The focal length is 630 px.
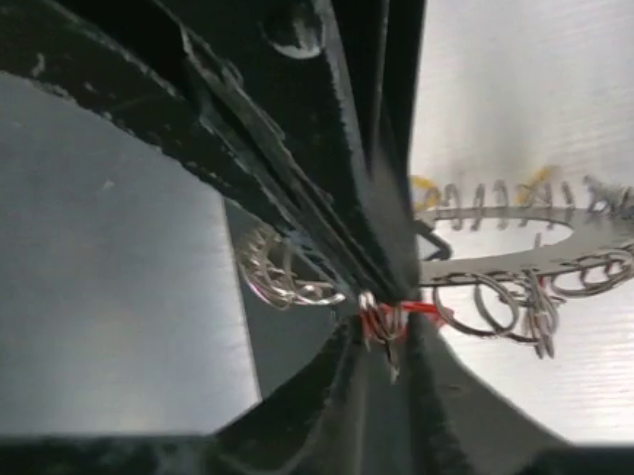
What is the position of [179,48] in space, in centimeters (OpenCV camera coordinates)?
(-1.9, -2.6, 9.2)

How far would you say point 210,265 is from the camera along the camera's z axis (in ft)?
1.447

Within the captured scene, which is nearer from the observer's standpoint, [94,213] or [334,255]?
[334,255]

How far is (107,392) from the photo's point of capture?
1.621 ft

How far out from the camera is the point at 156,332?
468 millimetres

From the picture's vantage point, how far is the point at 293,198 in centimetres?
11.5

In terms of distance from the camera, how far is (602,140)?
321 mm

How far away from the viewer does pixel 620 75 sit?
31.5cm

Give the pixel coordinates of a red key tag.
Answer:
(400, 318)

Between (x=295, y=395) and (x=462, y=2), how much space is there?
0.310 metres

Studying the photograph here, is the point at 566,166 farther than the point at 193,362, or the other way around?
the point at 193,362

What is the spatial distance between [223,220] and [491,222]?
0.592ft

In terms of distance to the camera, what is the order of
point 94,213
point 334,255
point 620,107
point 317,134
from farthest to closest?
1. point 94,213
2. point 620,107
3. point 334,255
4. point 317,134

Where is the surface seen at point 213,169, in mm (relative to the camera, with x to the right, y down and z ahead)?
(-18, -12, 113)

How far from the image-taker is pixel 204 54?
8.6 centimetres

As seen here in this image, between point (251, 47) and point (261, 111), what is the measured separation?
0.52 inches

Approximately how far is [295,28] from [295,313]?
340 millimetres

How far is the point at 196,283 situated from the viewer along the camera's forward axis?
448 mm
